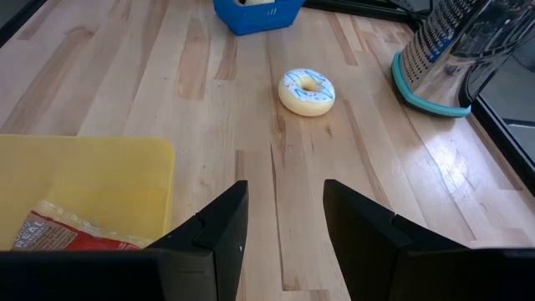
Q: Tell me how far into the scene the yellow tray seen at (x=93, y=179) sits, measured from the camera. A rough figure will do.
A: 26 cm
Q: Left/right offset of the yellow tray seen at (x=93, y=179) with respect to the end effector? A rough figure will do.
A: left 18 cm
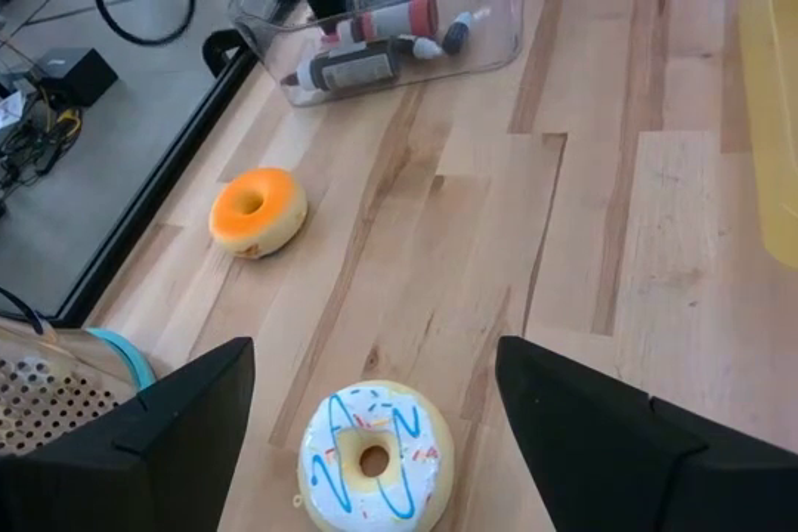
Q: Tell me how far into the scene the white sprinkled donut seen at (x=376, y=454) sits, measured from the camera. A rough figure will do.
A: 25 cm
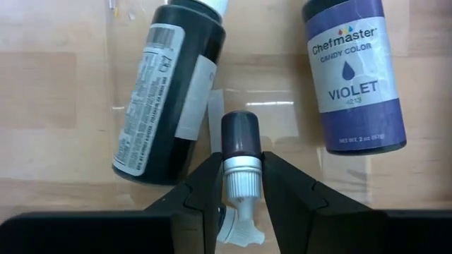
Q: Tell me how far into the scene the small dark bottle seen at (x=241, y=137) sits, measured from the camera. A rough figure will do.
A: 10 cm
